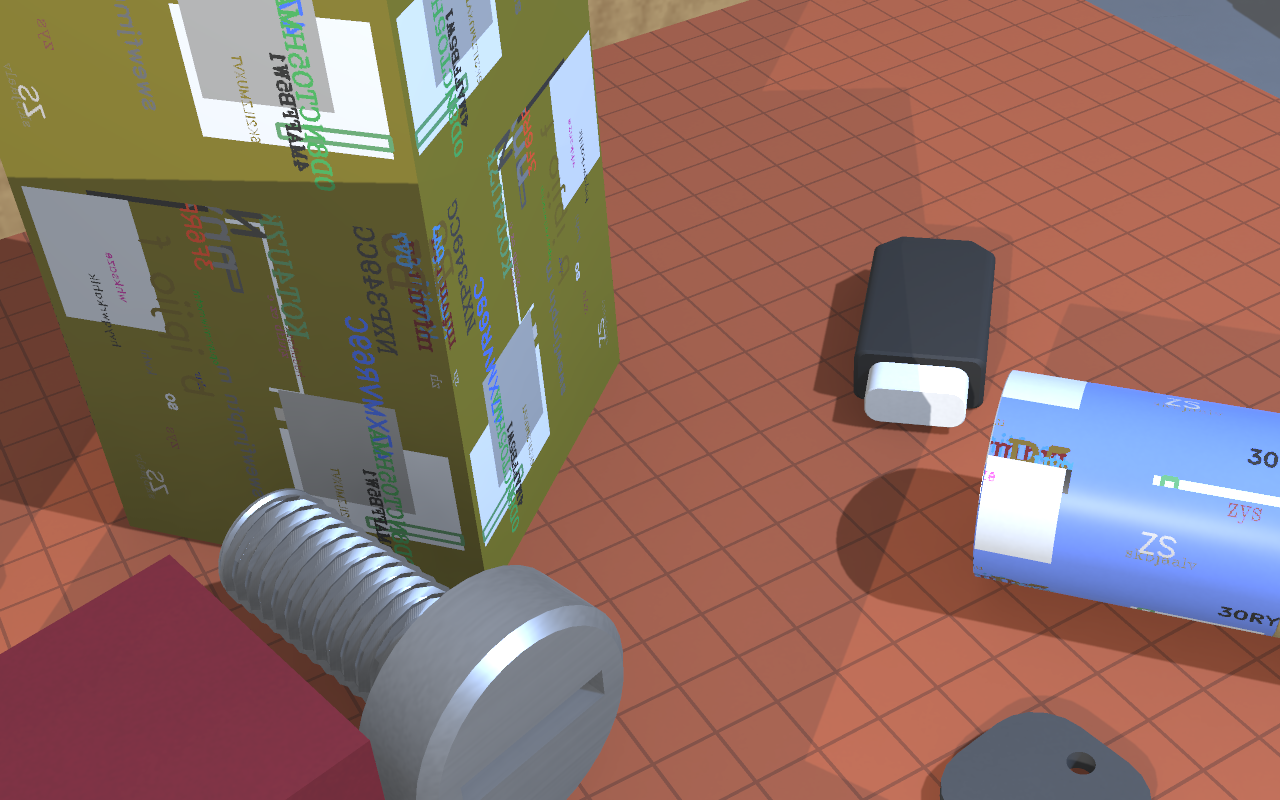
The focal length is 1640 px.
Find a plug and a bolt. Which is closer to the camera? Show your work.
Plug: at (925, 331), depth ≈ 29.5 cm
Bolt: at (458, 674), depth ≈ 20.5 cm
Compare the depths: 20.5 < 29.5
Closer to the camera: bolt
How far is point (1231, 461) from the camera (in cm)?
23.3
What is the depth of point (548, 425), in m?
0.279
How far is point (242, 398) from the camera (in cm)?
25.4
